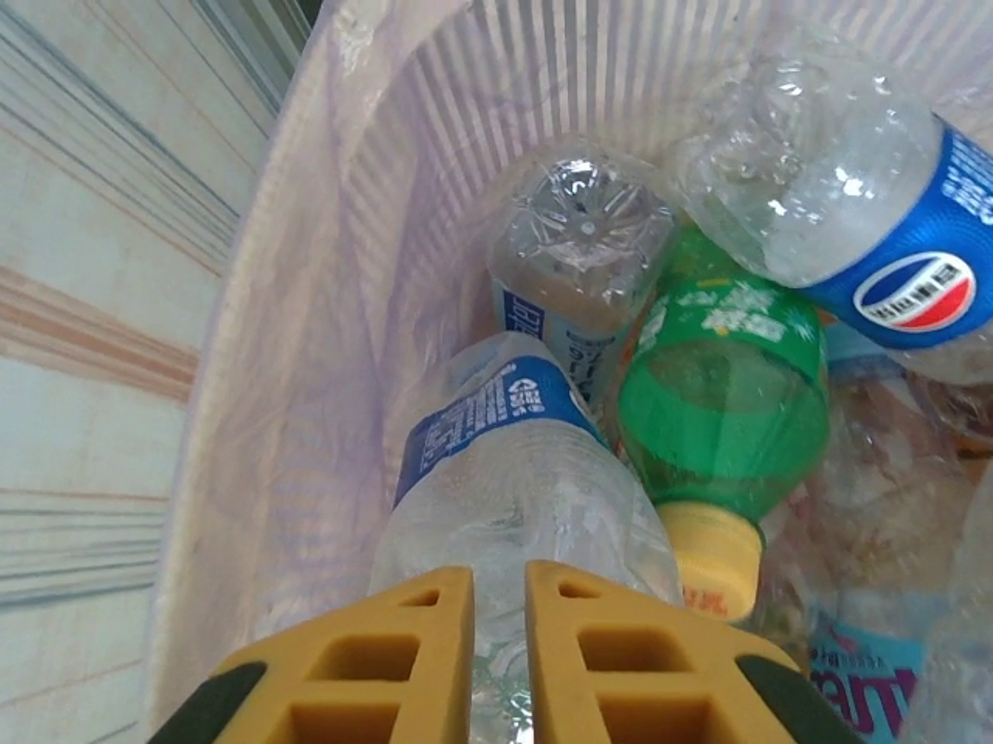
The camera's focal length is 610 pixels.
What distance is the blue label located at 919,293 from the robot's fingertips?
about 13.4 cm
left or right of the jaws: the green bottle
right
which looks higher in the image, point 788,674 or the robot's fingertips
the robot's fingertips
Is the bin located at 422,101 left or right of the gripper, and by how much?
left 1.8 cm
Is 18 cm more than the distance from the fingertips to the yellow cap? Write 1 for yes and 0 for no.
1
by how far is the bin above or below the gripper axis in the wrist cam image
up 6.6 cm
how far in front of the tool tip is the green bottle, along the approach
about 7.1 cm
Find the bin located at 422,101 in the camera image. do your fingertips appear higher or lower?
lower
